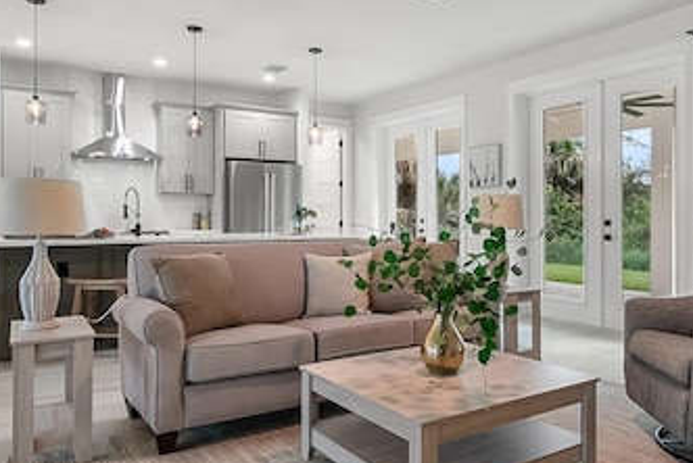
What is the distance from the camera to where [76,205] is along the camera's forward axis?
2825 millimetres

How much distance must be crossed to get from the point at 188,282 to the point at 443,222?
4947 millimetres

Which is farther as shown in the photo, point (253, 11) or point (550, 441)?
point (253, 11)

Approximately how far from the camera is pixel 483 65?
6634 millimetres

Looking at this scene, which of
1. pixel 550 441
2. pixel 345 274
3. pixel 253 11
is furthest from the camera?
pixel 253 11

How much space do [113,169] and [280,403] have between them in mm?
5186

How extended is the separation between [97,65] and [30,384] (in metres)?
5.17

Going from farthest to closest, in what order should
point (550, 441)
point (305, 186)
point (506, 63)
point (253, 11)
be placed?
point (305, 186)
point (506, 63)
point (253, 11)
point (550, 441)

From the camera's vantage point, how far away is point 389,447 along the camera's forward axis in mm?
2414

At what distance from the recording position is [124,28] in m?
5.58

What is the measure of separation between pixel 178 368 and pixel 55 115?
5.12m

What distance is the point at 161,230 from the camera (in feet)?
25.1

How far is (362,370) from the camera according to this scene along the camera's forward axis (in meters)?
2.57

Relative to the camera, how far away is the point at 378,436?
2.54 m

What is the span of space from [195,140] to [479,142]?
11.4 feet

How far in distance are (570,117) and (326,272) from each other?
349 centimetres

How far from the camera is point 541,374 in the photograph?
2.45 m

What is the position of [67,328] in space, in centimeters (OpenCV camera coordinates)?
(-123, 43, 284)

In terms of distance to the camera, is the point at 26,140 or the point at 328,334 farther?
the point at 26,140

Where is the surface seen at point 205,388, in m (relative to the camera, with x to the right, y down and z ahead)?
(-0.64, 0.72, 2.88)

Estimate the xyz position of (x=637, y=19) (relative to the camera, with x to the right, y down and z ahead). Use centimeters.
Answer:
(250, -181, 501)

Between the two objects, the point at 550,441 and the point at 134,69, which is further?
the point at 134,69

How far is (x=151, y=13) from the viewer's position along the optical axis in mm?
5175
